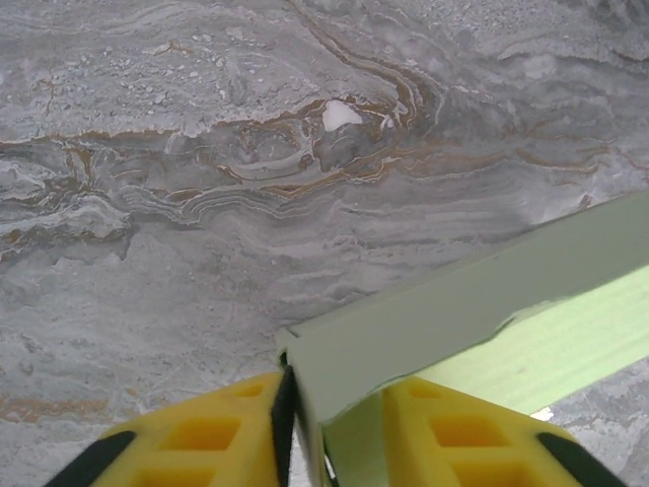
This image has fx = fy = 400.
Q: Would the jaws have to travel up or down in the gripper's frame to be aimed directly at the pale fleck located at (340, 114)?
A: up
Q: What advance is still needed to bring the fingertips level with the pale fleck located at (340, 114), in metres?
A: approx. 0.163m
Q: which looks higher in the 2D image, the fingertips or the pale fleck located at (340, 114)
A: the pale fleck located at (340, 114)
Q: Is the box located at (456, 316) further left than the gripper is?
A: no
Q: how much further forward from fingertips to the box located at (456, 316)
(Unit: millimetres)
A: approx. 6mm
